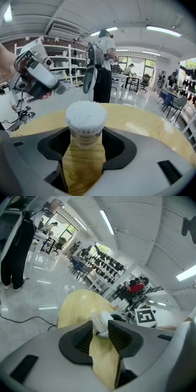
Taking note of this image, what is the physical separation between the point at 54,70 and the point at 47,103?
4.315ft

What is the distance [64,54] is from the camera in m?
1.717

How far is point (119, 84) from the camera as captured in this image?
45.96 inches

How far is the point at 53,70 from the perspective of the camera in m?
1.644

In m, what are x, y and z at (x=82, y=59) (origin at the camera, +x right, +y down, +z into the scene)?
(-0.725, -1.889, 2.474)

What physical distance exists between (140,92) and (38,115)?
14.397ft

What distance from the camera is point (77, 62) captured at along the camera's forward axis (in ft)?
7.831

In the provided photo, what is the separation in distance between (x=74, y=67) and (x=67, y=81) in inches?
27.36

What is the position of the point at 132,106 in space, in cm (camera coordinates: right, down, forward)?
(106.4, 24.6, 168.1)

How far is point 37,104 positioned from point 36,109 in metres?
0.298

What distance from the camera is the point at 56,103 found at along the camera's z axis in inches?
53.56

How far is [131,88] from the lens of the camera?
321.5 cm

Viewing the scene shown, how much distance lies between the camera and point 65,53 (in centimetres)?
172.8

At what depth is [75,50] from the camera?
1911mm

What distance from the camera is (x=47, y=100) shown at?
55.17 inches

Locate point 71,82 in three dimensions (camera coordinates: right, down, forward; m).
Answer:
(-1.181, -0.709, 2.373)

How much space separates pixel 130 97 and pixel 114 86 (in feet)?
4.242
